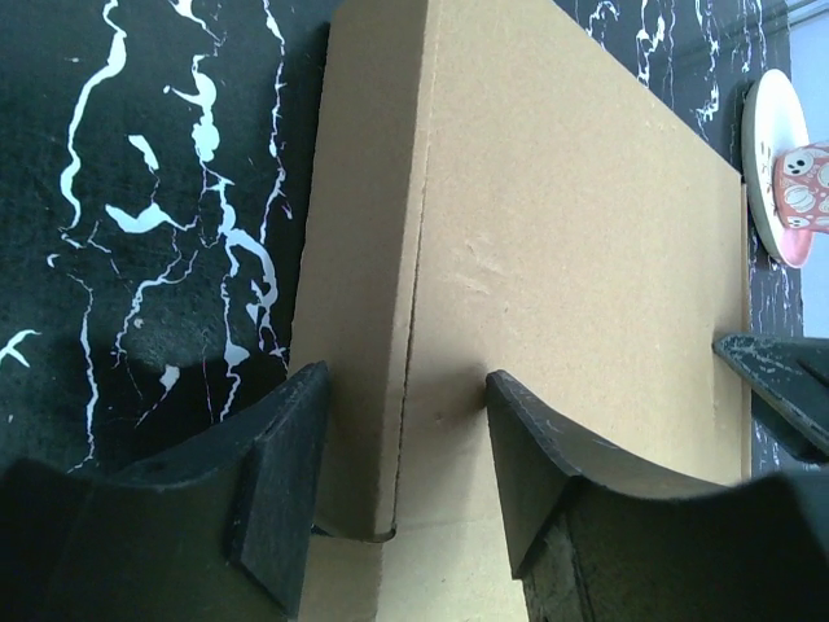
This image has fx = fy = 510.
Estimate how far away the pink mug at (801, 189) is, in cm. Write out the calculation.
Actual size ≈ 8.1 cm
Opposite edges: (801, 147), (801, 228)
Apparent size = 228 - 147 = 81 px
Depth = focal length · actual size / apparent size = 510 · 8.1 / 81 = 51.0 cm
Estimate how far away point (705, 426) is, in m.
0.25
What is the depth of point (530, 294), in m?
0.16
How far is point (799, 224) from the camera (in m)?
0.51
